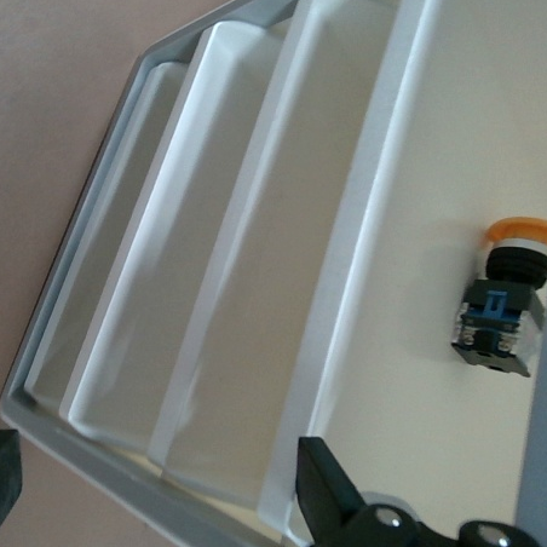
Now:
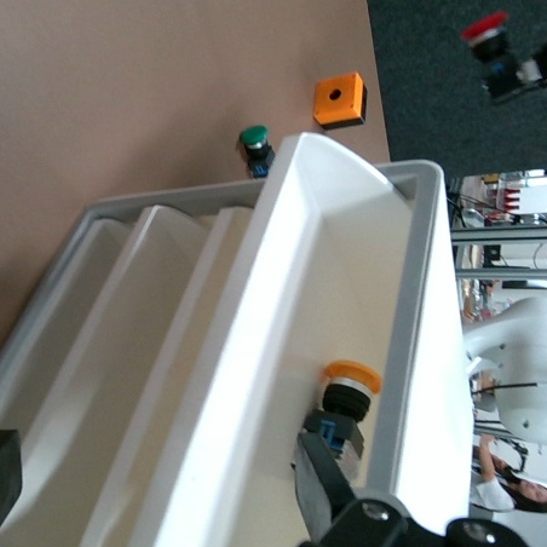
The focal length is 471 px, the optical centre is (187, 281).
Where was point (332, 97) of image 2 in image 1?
out of view
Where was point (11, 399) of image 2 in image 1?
[86, 281]
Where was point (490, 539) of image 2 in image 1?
on the gripper
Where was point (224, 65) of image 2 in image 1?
out of view
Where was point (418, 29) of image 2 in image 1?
out of view
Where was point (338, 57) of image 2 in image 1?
out of view
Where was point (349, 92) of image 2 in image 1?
out of view
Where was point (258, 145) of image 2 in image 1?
out of view
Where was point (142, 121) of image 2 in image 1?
out of view
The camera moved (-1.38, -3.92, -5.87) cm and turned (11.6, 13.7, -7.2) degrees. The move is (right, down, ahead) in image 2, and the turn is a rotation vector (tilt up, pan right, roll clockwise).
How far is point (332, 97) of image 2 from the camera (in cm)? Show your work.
Same point in image 1: out of view, so can't triangulate
Depth by eye: about 86.5 cm
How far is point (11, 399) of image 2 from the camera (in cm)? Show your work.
Same point in image 1: (86, 281)
Lens distortion: small
With the camera's turn undone = (86, 281) rotated by (-11.6, -13.7, 7.2) degrees = (-50, 360)
Shift in x = -50 - 11 = -61 px
Pixels from centre = -50 - 187 = -237 px
Depth = (focal length * move right - pixels from centre * move ahead) / shift = (471 * (-1.38) - (-237) * (-5.87)) / (-61) = (-649.98 - 1391.19) / (-61) = -2041.17 / (-61) = 33.5 cm
